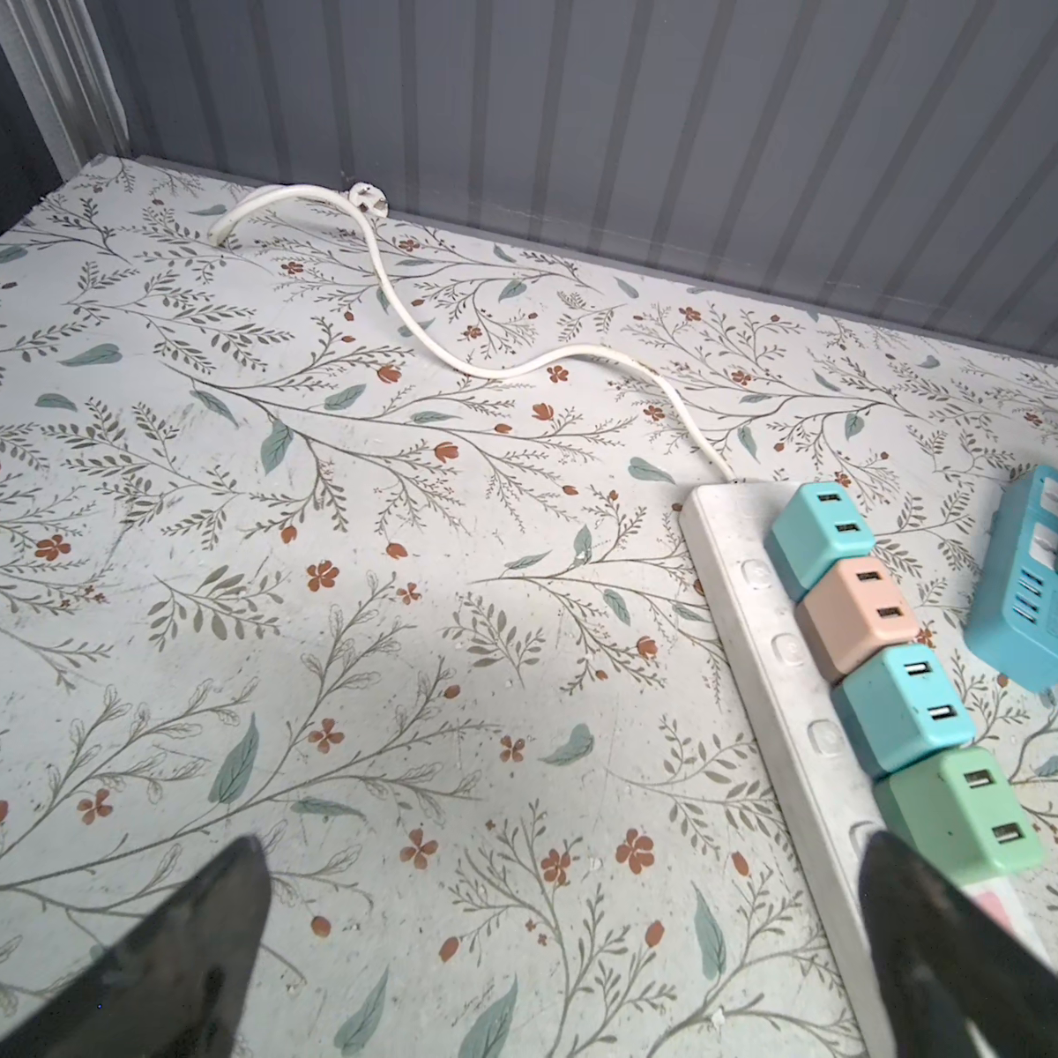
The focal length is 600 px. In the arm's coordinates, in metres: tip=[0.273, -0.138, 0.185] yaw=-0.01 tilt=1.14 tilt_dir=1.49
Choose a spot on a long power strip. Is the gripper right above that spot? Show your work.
Long power strip: at (769, 631)
Going straight down, the gripper lands at: (481, 965)
Error right in the image: about 0.134 m
Error up in the image: about 0.130 m
Image right, in the arm's axes = (cos(yaw), sin(yaw)) = (cos(-0.01), sin(-0.01)) = (1.000, -0.010)
Image up, in the arm's axes = (-sin(yaw), cos(yaw)) = (0.010, 1.000)
Move = error right * image right + error up * image up = 0.134 * (1.000, -0.010) + 0.130 * (0.010, 1.000) = (0.135, 0.129) m
Target = tip + move = (0.273, -0.138) + (0.135, 0.129) = (0.408, -0.009) m
Distance to move = sqrt(0.135^2 + 0.129^2) = 0.187 m
Lined up (within 0.02 m)? 0.187 >= 0.02, so no
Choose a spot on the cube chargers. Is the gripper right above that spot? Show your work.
Cube chargers: at (902, 705)
Going straight down, the gripper lands at: (481, 965)
Error right in the image: about 0.163 m
Error up in the image: about 0.080 m
Image right, in the arm's axes = (cos(yaw), sin(yaw)) = (cos(-0.01), sin(-0.01)) = (1.000, -0.010)
Image up, in the arm's axes = (-sin(yaw), cos(yaw)) = (0.010, 1.000)
Move = error right * image right + error up * image up = 0.163 * (1.000, -0.010) + 0.080 * (0.010, 1.000) = (0.164, 0.078) m
Target = tip + move = (0.273, -0.138) + (0.164, 0.078) = (0.437, -0.060) m
Distance to move = sqrt(0.164^2 + 0.078^2) = 0.182 m
Lined up (within 0.02 m)? 0.182 >= 0.02, so no
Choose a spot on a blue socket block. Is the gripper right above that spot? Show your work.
Blue socket block: at (1025, 614)
Going straight down, the gripper lands at: (481, 965)
Error right in the image: about 0.291 m
Error up in the image: about 0.152 m
Image right, in the arm's axes = (cos(yaw), sin(yaw)) = (cos(-0.01), sin(-0.01)) = (1.000, -0.010)
Image up, in the arm's axes = (-sin(yaw), cos(yaw)) = (0.010, 1.000)
Move = error right * image right + error up * image up = 0.291 * (1.000, -0.010) + 0.152 * (0.010, 1.000) = (0.293, 0.149) m
Target = tip + move = (0.273, -0.138) + (0.293, 0.149) = (0.566, 0.011) m
Distance to move = sqrt(0.293^2 + 0.149^2) = 0.329 m
Lined up (within 0.02 m)? 0.329 >= 0.02, so no
